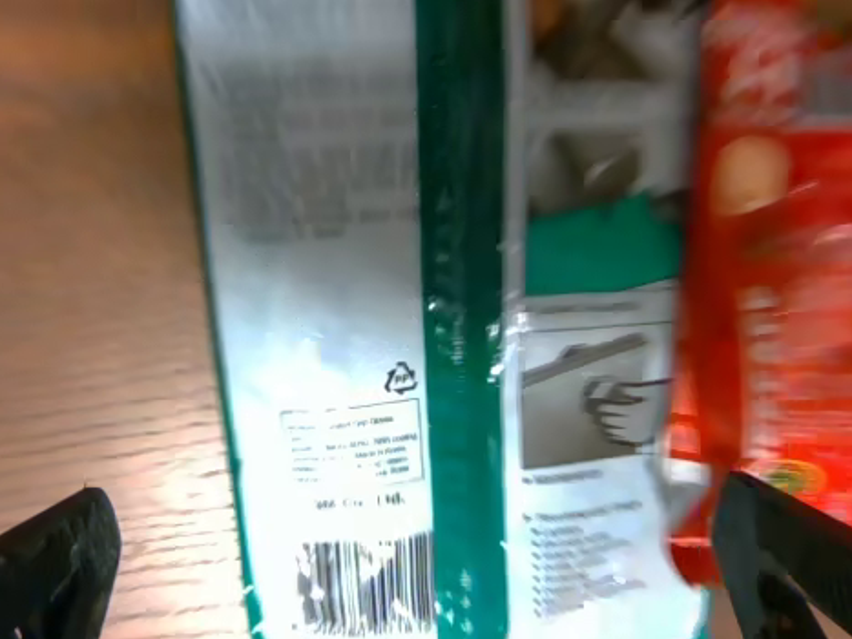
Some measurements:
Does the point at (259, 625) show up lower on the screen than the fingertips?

yes

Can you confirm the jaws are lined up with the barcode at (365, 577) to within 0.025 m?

no

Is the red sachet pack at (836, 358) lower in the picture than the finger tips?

no

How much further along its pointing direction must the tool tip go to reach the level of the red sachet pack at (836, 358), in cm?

7.1 cm

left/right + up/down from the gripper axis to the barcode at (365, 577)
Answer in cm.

1.0 cm to the left, then 5.8 cm down

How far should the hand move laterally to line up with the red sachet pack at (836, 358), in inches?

4.7 in to the right

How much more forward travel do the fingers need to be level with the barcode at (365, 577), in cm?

4.3 cm

